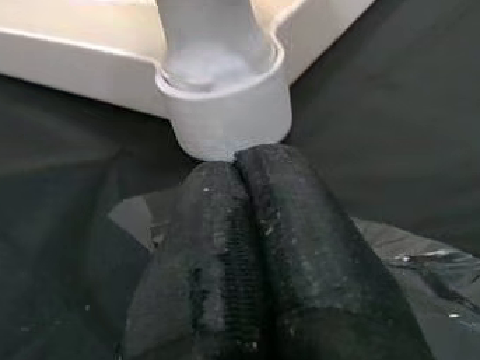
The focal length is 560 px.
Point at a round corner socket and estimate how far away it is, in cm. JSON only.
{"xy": [223, 123], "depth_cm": 21.8}
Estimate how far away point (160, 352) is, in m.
0.059
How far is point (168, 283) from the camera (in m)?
0.065
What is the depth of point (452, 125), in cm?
20.8
